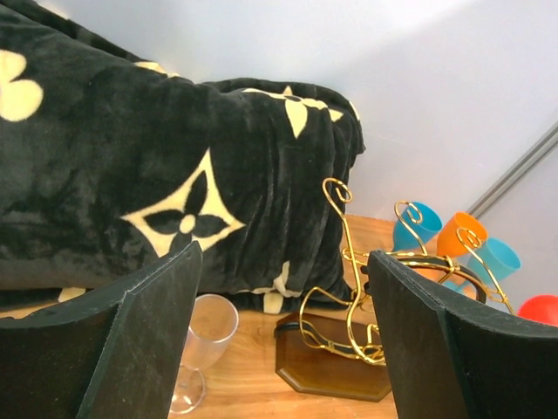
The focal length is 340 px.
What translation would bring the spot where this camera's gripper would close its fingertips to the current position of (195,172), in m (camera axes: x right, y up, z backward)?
(-0.109, 0.068, -0.272)

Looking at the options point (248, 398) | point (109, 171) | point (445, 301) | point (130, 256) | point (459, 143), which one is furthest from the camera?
point (459, 143)

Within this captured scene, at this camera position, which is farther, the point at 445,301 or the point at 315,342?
the point at 315,342

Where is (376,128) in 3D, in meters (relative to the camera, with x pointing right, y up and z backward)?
(0.196, 0.179, -0.728)

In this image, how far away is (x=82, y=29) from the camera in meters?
0.50

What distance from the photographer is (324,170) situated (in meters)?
0.50

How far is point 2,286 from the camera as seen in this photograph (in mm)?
430

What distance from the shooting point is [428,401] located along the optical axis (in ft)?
0.28

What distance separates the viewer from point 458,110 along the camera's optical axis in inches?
28.41

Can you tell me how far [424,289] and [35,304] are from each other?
1.831ft

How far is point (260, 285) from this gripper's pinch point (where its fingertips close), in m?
0.40

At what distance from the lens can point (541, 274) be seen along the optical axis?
0.78 meters

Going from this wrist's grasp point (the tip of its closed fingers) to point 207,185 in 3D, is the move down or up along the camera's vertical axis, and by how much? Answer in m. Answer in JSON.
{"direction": "up", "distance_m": 0.052}

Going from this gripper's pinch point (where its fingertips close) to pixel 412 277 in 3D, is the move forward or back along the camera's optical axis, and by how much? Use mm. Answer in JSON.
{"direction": "back", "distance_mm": 40}

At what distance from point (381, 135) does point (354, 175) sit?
114 mm

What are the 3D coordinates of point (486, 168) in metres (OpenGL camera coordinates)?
(0.516, 0.112, -0.863)

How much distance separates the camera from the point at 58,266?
1.367ft

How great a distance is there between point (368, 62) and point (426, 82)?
0.14m

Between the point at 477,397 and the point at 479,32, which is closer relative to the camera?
the point at 477,397

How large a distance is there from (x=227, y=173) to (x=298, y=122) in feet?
0.46

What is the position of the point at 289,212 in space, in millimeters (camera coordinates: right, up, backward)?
(7, 0, -468)

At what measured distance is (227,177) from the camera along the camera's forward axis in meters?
0.43

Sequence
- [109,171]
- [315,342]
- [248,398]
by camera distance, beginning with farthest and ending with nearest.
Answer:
[315,342], [248,398], [109,171]

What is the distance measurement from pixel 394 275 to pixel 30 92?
441 mm

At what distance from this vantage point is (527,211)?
831mm

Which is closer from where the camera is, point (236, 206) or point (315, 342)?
point (236, 206)

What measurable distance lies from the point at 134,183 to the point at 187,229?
8.3cm
